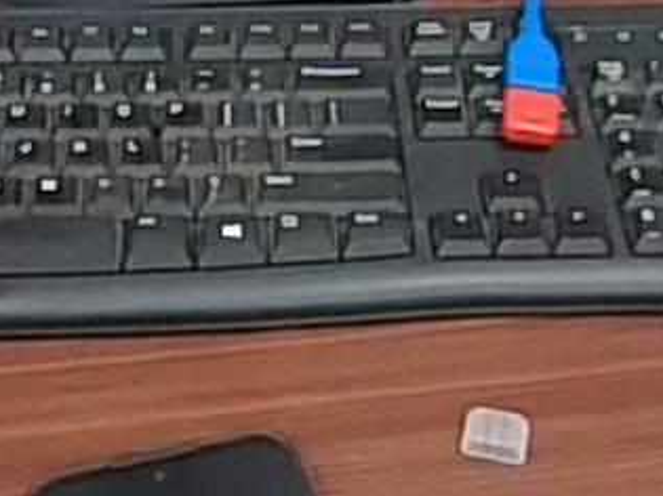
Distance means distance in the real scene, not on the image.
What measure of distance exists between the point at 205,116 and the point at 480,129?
0.097 meters

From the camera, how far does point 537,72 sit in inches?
19.89

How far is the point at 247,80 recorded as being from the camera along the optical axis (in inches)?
20.30

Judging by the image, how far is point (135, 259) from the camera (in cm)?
45.7

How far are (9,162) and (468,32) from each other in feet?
0.588

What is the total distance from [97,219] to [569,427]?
0.164 meters

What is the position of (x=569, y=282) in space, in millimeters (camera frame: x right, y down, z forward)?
(75, 11, 461)

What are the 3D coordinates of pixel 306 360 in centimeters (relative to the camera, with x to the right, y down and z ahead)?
(-0.8, 3.5, 44.5)

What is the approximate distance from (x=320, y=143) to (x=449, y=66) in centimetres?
6.2

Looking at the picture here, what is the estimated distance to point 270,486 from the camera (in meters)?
0.400

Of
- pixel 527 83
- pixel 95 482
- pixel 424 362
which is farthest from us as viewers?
pixel 527 83

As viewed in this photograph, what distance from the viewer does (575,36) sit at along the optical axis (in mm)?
540

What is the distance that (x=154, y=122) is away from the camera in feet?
1.631

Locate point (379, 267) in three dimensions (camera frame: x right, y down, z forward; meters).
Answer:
(0.015, 0.006, 0.461)

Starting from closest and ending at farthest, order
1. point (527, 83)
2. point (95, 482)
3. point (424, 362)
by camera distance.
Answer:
point (95, 482) → point (424, 362) → point (527, 83)

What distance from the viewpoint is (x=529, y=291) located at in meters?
0.459

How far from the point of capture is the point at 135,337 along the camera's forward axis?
0.453m

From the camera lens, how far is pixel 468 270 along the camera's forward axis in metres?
0.461

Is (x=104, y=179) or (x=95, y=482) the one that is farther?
(x=104, y=179)

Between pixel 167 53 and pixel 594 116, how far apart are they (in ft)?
0.515

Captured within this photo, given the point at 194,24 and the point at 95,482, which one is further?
the point at 194,24

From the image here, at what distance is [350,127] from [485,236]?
0.067 metres

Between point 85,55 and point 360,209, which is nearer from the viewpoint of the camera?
point 360,209
